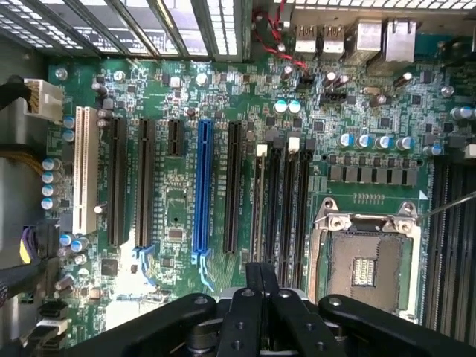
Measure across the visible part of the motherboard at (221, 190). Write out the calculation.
Physical size ≈ 27.1 cm
Endpoints: (43, 202), (432, 178)
Size in the image = √((432 - 43)² + (202 - 178)²) = 390 px
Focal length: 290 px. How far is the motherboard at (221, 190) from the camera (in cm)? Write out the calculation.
Distance from the camera = focal length × physical size / size in the image = 290 × 27.1 / 390 = 20.2 cm
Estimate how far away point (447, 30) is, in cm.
18.1
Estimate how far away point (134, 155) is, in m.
0.21
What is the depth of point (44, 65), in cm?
20.5
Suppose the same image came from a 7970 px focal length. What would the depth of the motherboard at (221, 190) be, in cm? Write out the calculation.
Distance from the camera = focal length × physical size / size in the image = 7970 × 27.1 / 390 = 553.8 cm
